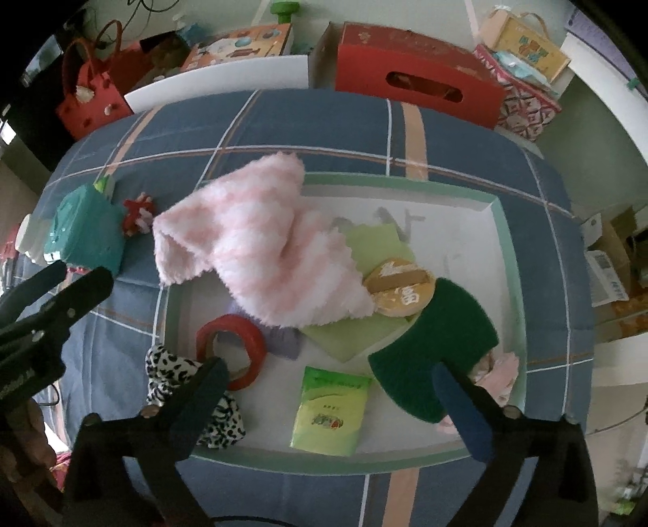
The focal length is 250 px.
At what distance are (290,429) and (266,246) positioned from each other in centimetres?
14.0

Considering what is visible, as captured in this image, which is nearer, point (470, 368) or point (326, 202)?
point (470, 368)

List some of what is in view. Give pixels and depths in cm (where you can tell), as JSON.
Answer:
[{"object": "green packet", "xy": [330, 412], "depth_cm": 15.5}, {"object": "fluffy pink-and-white cloth", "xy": [258, 247], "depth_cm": 13.1}, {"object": "shallow mint-rimmed tray", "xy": [498, 211], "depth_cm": 19.9}, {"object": "green sponge", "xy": [442, 345], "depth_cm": 16.3}, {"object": "red ring", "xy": [242, 337]}, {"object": "leopard-print scrunchie", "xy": [218, 418]}]

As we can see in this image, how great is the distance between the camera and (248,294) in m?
0.136

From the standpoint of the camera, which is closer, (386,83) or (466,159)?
(466,159)

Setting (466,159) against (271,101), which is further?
(271,101)

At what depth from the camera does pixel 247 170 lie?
132mm

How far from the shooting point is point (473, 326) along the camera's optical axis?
0.166 m

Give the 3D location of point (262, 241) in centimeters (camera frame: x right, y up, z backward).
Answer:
(-3.6, 2.4, -13.1)

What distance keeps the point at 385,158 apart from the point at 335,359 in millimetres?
215

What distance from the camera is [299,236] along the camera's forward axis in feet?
0.505

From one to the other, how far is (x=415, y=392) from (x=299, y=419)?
83 millimetres

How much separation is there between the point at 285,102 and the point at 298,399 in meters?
0.359

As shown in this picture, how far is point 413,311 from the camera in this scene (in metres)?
0.163

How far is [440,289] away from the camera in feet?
0.565

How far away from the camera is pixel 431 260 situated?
8.27 inches

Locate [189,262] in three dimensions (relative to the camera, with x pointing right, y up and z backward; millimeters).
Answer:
(-98, 17, -157)

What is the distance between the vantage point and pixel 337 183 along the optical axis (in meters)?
0.210
